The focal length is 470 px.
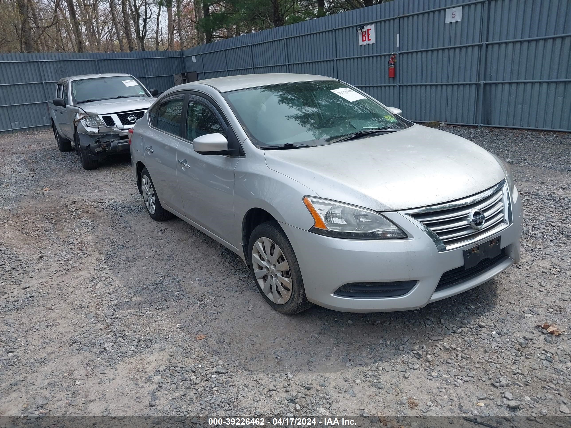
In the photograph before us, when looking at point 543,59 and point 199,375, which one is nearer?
point 199,375

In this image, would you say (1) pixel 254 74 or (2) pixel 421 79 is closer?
(1) pixel 254 74

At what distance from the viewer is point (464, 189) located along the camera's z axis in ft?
10.1

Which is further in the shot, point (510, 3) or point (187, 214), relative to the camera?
point (510, 3)

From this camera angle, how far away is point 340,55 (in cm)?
1352

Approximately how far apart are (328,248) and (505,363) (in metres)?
1.27

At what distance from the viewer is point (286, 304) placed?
3.46 m

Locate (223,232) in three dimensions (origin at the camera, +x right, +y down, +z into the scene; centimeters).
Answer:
(-55, 16, 416)

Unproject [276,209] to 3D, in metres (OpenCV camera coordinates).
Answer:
(-0.06, -0.03, 3.27)

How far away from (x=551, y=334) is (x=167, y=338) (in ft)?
8.67

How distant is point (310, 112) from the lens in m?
4.18

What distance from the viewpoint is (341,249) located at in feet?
9.54

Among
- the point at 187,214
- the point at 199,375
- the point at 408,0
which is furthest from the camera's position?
the point at 408,0

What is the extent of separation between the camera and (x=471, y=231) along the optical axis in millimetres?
3014

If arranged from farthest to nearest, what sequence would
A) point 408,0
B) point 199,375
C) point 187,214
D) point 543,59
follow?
point 408,0
point 543,59
point 187,214
point 199,375

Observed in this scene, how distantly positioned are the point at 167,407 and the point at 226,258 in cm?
214

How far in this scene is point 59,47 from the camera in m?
30.9

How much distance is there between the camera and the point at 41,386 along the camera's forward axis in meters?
3.01

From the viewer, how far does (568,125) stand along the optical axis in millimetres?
8945

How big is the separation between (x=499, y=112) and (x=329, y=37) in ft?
18.8

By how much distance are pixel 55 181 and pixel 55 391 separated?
7.05m

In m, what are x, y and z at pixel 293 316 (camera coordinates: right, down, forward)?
(0.06, 0.78, 3.55)

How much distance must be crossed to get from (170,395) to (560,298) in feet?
9.35
